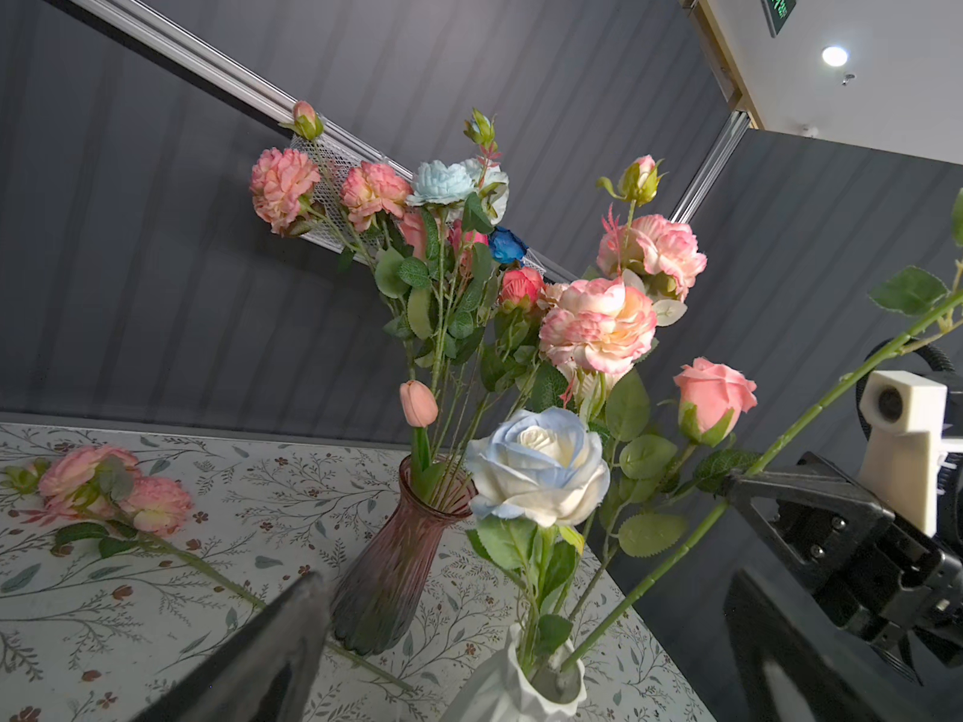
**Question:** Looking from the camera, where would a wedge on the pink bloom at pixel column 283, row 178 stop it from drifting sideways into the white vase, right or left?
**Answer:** right

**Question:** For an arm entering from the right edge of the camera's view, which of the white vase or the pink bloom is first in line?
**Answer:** the white vase

